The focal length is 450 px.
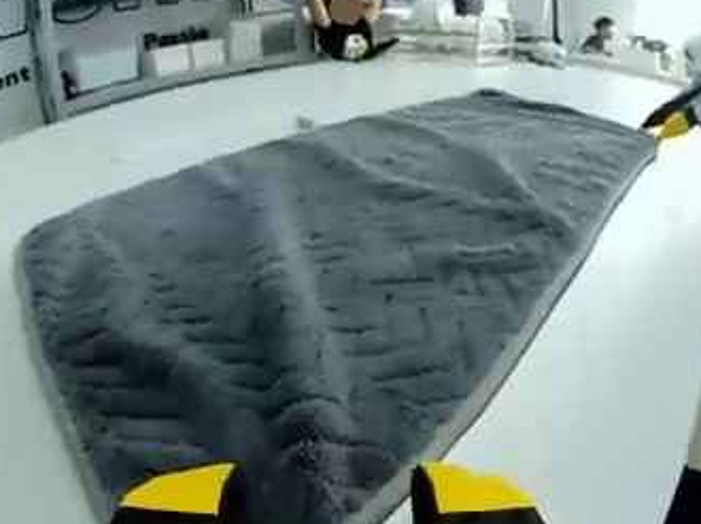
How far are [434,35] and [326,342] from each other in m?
1.439

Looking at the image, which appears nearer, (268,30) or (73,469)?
(73,469)

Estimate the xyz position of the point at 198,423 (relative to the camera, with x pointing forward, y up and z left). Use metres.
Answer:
(0.149, -0.058, 0.054)

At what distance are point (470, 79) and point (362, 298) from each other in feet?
2.891

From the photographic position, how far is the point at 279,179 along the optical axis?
0.355 m

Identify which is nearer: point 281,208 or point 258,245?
point 258,245

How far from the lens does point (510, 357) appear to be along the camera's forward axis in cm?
17.7

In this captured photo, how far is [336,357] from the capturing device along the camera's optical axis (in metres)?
0.181

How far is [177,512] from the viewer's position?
0.273ft

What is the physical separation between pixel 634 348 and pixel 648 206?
0.203 metres

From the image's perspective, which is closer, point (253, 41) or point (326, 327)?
point (326, 327)

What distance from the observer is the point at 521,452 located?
0.446ft

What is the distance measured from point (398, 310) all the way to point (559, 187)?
0.209 metres

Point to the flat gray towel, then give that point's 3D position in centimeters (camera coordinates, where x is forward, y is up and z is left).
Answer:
[315, 264], at (24.1, -0.1, 1.9)

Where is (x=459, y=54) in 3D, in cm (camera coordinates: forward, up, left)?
(131.6, 66.9, -35.9)

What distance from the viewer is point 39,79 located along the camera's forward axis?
1966 millimetres

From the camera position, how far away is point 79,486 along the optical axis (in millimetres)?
121

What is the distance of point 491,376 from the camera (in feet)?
0.553
